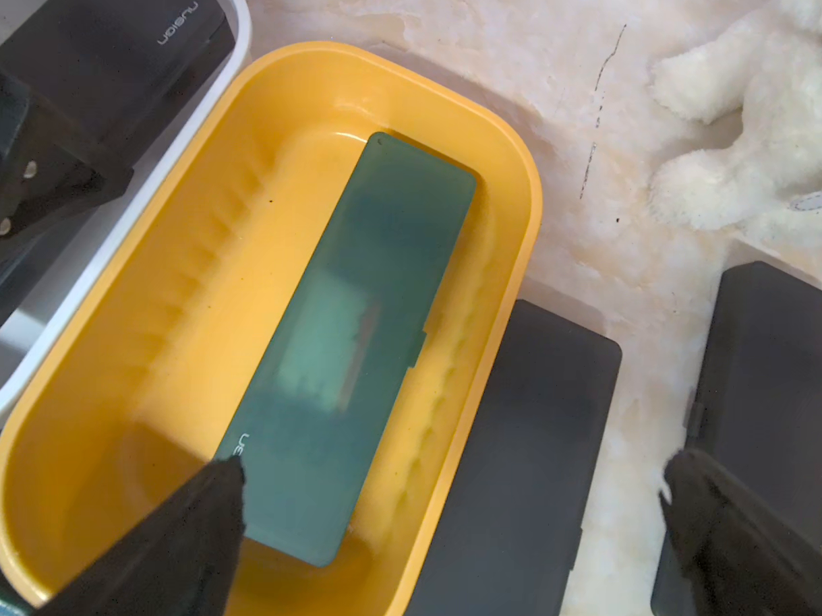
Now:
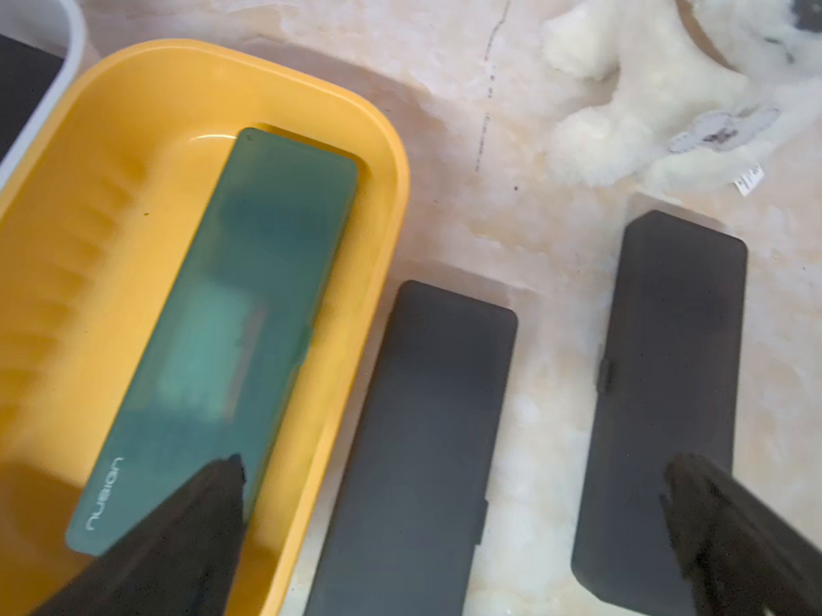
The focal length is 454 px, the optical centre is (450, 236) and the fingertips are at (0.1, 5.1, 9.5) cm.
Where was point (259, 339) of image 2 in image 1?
[374, 337]
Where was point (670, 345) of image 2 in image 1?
[769, 399]
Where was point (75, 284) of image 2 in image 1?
[206, 260]
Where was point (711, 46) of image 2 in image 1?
out of view
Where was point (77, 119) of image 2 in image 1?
[237, 107]
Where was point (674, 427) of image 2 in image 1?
[769, 482]
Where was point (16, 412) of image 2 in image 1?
[145, 374]
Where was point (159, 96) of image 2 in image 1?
[301, 91]
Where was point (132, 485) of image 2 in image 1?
[255, 463]
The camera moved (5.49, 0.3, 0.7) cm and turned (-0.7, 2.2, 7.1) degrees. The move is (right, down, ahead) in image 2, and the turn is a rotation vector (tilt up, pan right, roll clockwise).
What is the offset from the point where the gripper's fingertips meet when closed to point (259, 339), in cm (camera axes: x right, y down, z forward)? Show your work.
Match in image 1: (374, 337)
Lens distortion: small
With the camera's turn undone = (374, 337) rotated by (0.7, -2.2, -7.1) degrees = (369, 342)
Shift in x = 369 − 259 = 110 px
Pixels from centre = 369 − 450 = -81 px
Depth = (focal length × move right − pixels from centre × move ahead) ÷ shift = (454 × 5.49 − (-81) × 0.7) ÷ 110 = (2492.46 − (-56.7)) ÷ 110 = 2549.16 ÷ 110 = 23.2 cm
Right of the camera ≈ -9.8 cm
Down from the camera ≈ 4.9 cm
Offset = (right, down, depth) − fingertips = (-9.8, 4.9, 23.2) − (0.1, 5.1, 9.5) = (-9.9, -0.2, 13.7) cm
Between the fingers? no
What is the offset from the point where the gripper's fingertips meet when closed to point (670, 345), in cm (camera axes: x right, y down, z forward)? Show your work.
Match in image 1: (769, 399)
Lens distortion: small
With the camera's turn undone = (769, 399) rotated by (0.7, -2.2, -7.1) degrees = (759, 350)
Shift in x = 759 − 670 = 89 px
Pixels from centre = 759 − 450 = 309 px
Depth = (focal length × move right − pixels from centre × move ahead) ÷ shift = (454 × 5.49 − 309 × 0.7) ÷ 89 = (2492.46 − 216.3) ÷ 89 = 2276.16 ÷ 89 = 25.6 cm
Right of the camera ≈ 12.4 cm
Down from the camera ≈ 5.7 cm
Offset = (right, down, depth) − fingertips = (12.4, 5.7, 25.6) − (0.1, 5.1, 9.5) = (12.3, 0.6, 16.1) cm
Between the fingers? no
